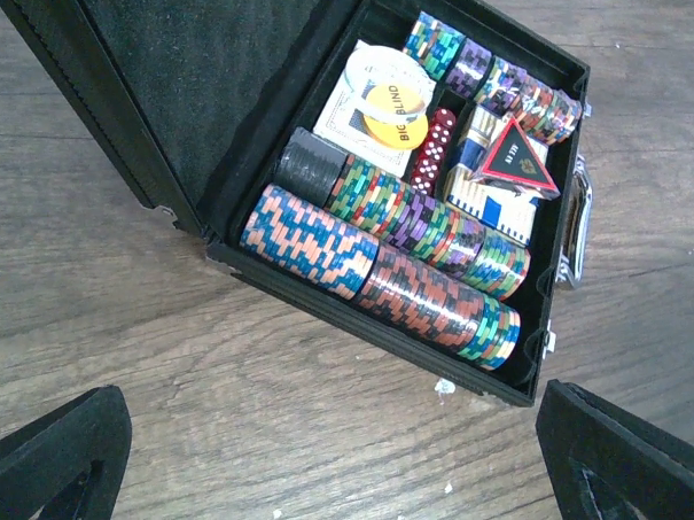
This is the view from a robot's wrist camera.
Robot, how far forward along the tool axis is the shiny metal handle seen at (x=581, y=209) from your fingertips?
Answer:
Around 26.5 cm to go.
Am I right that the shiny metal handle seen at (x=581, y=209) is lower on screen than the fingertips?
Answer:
No.
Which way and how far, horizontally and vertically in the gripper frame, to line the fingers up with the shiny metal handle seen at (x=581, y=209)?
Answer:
It's 19.9 cm to the right and 5.0 cm down.
